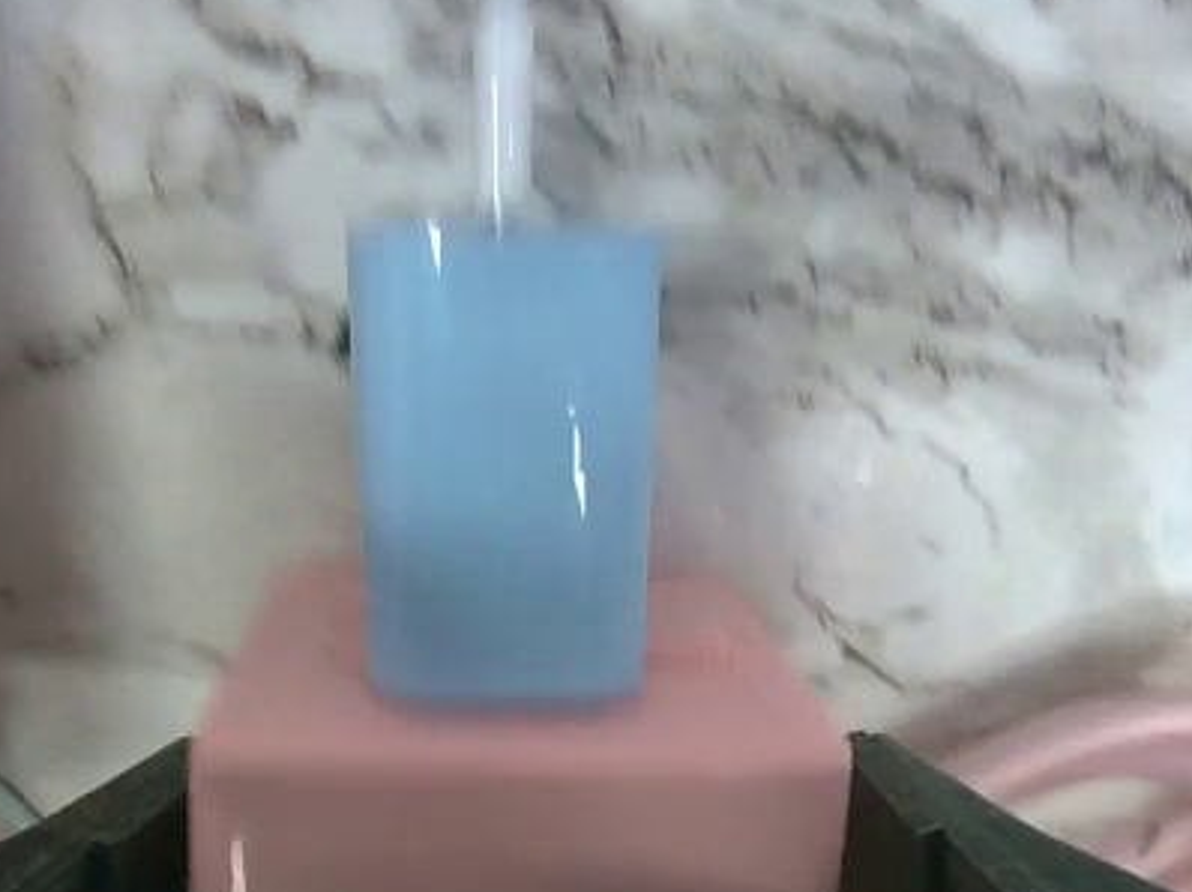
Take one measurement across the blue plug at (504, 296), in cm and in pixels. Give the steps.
Physical span ≈ 2.6 cm
Opposite edges: (351, 296), (657, 296)
Apparent span = 657 - 351 = 306 px
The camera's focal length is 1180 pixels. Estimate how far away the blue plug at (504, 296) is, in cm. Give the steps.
Depth = focal length * physical span / apparent span = 1180 * 2.6 / 306 = 10.0 cm
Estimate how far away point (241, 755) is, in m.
0.10
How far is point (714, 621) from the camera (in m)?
0.14
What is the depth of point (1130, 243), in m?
0.14
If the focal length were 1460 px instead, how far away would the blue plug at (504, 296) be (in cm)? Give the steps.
Depth = focal length * physical span / apparent span = 1460 * 2.6 / 306 = 12.4 cm
